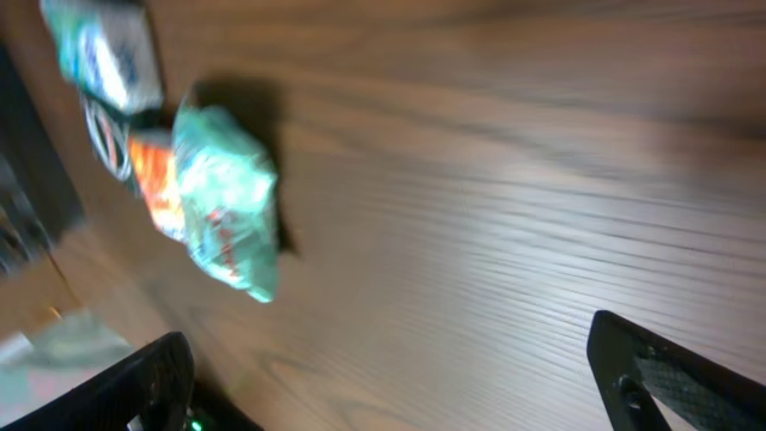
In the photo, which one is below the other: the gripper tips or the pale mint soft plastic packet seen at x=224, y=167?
the gripper tips

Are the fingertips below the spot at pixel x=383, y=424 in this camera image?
nope

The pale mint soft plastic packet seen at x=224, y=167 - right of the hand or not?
nope

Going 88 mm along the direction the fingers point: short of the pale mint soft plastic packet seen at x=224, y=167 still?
yep

